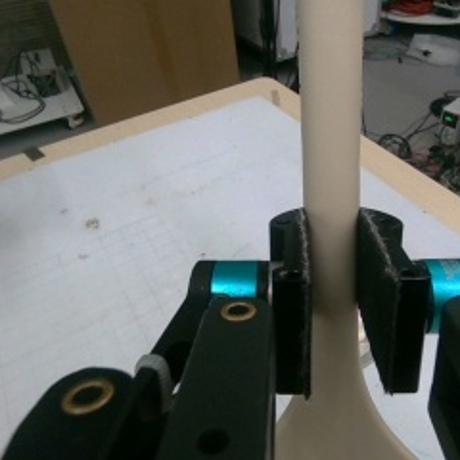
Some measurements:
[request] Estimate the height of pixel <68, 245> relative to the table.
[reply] Measured up from the table, pixel <68, 245> is at 0.0 centimeters.
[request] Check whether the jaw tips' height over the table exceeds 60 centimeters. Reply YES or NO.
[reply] NO
